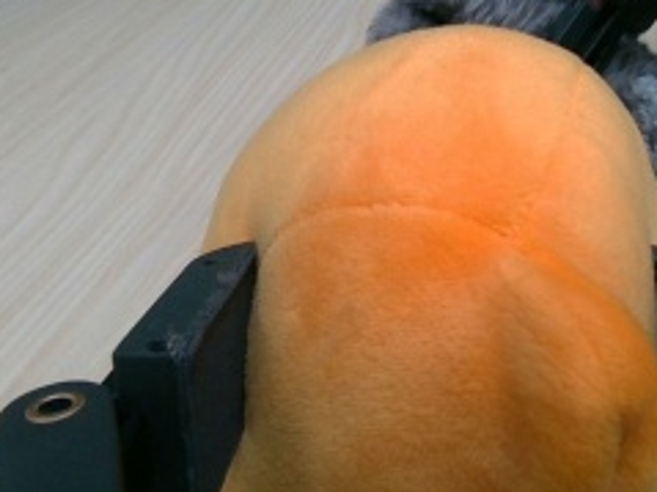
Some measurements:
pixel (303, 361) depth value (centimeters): 8.0
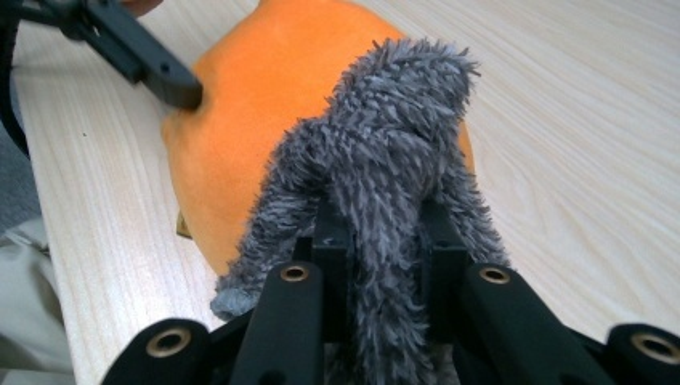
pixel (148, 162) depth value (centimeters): 21.8
